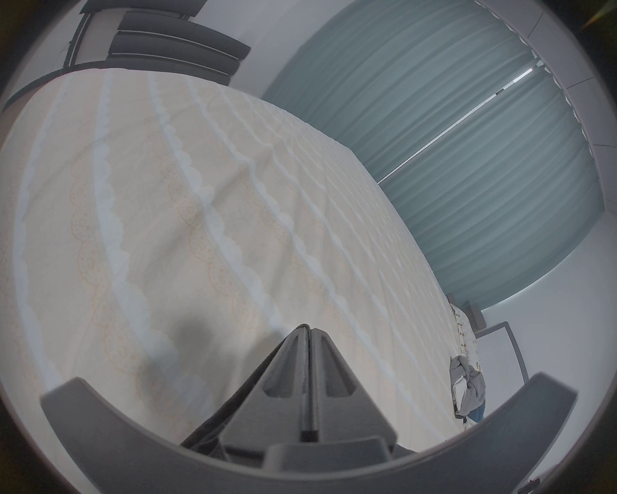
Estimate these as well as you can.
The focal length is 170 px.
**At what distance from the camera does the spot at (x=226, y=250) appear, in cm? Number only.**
12.0

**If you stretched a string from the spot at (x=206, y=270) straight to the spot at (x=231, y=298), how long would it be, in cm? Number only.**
2.5

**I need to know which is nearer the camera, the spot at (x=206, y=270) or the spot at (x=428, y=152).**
spot at (x=206, y=270)

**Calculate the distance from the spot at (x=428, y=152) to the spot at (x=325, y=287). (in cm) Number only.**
153.4

